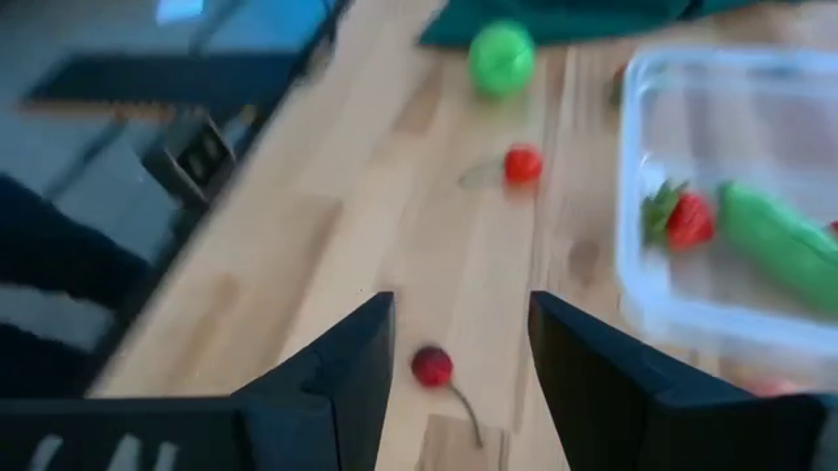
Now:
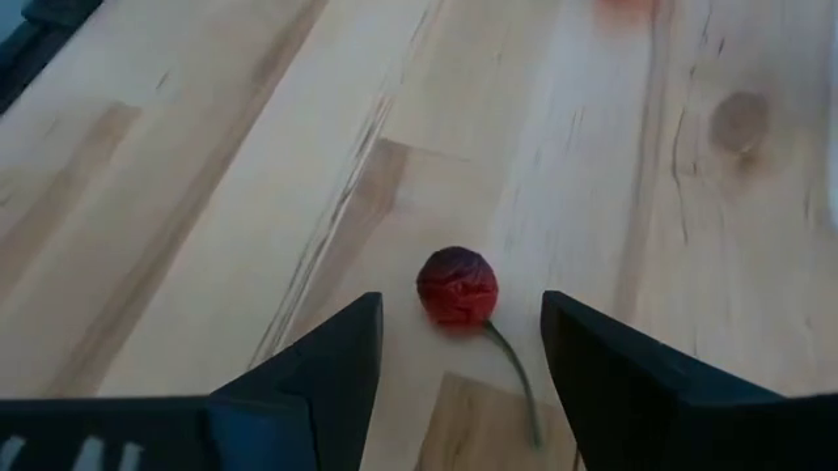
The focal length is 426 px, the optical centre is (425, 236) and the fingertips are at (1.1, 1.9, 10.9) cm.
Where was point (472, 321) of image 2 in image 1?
[441, 383]
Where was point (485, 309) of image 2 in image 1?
[447, 377]
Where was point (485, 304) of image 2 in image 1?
[447, 374]
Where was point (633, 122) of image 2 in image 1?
[524, 263]
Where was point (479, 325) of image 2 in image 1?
[445, 385]
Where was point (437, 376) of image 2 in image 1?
[425, 415]
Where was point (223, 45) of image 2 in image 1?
[287, 234]
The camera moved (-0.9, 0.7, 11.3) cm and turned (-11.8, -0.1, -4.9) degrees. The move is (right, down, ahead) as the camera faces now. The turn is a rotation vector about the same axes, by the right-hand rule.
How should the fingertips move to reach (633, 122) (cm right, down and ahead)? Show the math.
Same point in image 1: (524, 263)
Lens distortion: small
Without the rotation = (524, 263) rotated by (11.8, 0.1, 4.9) degrees = (526, 183)
Parallax in x = 526 - 633 = -107 px
Pixels from centre = 526 - 425 = 101 px
Depth = (focal length * move right - pixels from centre * move ahead) / parallax = (426 * (-0.9) - 101 * 11.3) / (-107) = (-383.4 - 1141.3) / (-107) = -1524.7 / (-107) = 14.2 cm
Right of the camera = (x - centre x) * depth / focal length = (633 - 425) * 14.2 / 426 = 6.9 cm
Down from the camera = (y - centre y) * depth / focal length = (122 - 236) * 14.2 / 426 = -3.8 cm
Offset = (right, down, depth) - fingertips = (6.9, -3.8, 14.2) - (1.1, 1.9, 10.9) = (5.8, -5.7, 3.3) cm
Would the fingertips close on that exact spot? no
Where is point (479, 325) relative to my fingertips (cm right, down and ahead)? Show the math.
Same point in image 1: (445, 385)
Lens distortion: small
Without the rotation = (445, 385) rotated by (11.8, 0.1, 4.9) degrees = (436, 293)
Parallax in x = 436 - 479 = -43 px
Pixels from centre = 436 - 425 = 11 px
Depth = (focal length * move right - pixels from centre * move ahead) / parallax = (426 * (-0.9) - 11 * 11.3) / (-43) = (-383.4 - 124.3) / (-43) = -507.7 / (-43) = 11.8 cm
Right of the camera = (x - centre x) * depth / focal length = (479 - 425) * 11.8 / 426 = 1.5 cm
Down from the camera = (y - centre y) * depth / focal length = (325 - 236) * 11.8 / 426 = 2.5 cm
Offset = (right, down, depth) - fingertips = (1.5, 2.5, 11.8) - (1.1, 1.9, 10.9) = (0.4, 0.6, 0.9) cm
Would the fingertips close on that exact spot? maybe
